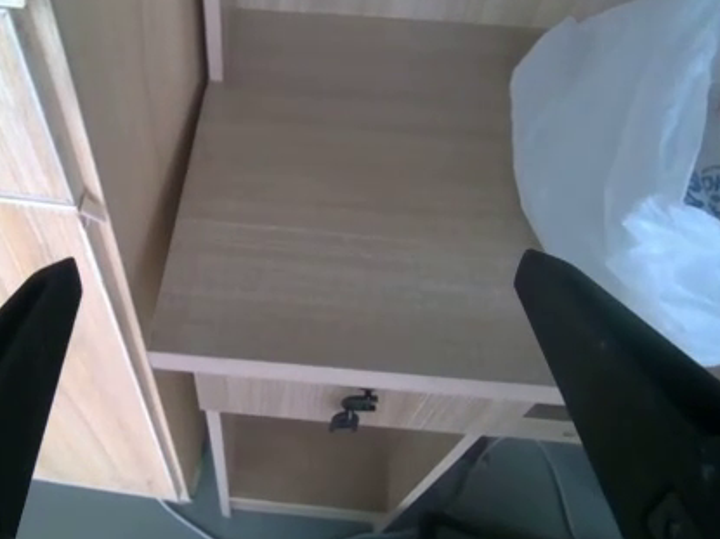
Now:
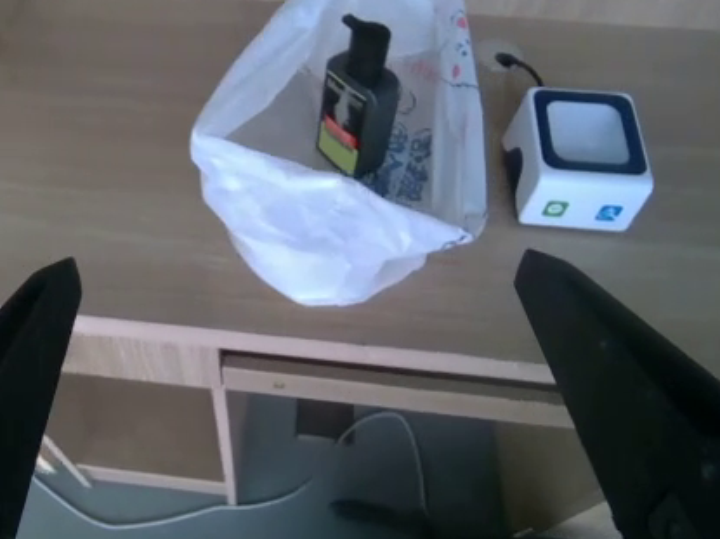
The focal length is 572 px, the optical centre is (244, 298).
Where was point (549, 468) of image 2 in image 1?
out of view
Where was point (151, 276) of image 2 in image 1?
[492, 332]
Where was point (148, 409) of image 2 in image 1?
[293, 437]
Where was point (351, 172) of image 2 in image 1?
hidden
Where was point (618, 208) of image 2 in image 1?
out of view
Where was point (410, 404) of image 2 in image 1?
hidden
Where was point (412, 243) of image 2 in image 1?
out of view
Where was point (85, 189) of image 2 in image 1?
[382, 234]
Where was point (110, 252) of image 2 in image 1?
[436, 304]
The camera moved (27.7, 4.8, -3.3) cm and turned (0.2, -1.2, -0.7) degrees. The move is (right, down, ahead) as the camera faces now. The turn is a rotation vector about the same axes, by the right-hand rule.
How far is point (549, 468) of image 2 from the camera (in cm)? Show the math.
Same point in image 1: out of view, so can't triangulate
Depth ≈ 90.2 cm
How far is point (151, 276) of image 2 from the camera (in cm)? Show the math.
Same point in image 1: (492, 332)
Lens distortion: small
With the camera's turn undone = (492, 332) rotated by (-0.2, 1.2, 0.7) degrees = (506, 337)
Parallax in x = 506 - 151 = 355 px
Pixels from centre = 506 - 244 = 262 px
Depth = (focal length * move right - pixels from centre * move ahead) / parallax = (572 * 27.7 - 262 * (-3.3)) / 355 = (15844.4 - (-864.6)) / 355 = 16709 / 355 = 47.1 cm
